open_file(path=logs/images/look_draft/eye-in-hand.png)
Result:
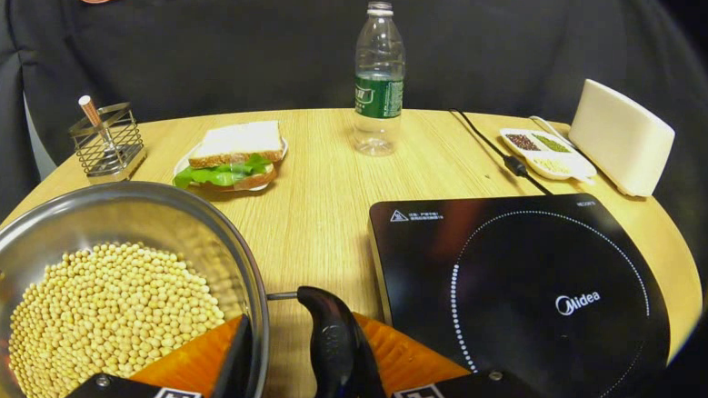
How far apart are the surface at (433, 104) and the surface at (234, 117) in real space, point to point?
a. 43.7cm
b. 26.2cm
a
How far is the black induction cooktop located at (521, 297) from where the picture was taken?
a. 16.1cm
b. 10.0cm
a
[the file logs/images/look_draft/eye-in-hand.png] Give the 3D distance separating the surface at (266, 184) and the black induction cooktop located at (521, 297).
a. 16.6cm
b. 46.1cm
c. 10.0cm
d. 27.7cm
d
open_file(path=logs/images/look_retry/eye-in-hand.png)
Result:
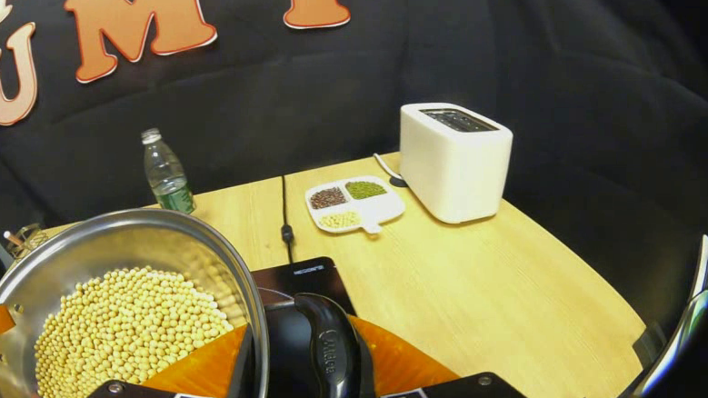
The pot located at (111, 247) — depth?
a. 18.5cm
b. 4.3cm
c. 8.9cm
a
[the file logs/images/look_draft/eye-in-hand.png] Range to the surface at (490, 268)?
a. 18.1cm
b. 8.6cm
a
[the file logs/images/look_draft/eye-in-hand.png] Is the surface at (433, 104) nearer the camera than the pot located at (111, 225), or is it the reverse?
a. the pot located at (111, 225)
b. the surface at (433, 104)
a
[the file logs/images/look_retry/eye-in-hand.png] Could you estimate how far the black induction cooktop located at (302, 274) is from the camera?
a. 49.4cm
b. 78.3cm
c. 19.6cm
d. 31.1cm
d
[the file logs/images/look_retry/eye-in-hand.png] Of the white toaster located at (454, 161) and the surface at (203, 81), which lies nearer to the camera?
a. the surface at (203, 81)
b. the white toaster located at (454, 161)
b
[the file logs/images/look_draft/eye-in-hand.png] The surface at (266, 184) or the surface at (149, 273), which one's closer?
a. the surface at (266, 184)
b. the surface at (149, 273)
b
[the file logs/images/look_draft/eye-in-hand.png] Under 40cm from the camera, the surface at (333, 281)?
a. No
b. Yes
b
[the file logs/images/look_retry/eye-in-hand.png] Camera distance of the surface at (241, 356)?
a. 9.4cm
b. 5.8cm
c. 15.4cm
a
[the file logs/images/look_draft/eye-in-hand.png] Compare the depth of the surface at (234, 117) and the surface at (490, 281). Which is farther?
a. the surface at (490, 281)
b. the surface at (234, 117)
b
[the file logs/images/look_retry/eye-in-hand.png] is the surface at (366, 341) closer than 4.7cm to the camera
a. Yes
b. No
b
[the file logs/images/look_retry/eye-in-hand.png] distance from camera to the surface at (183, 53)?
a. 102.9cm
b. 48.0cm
b
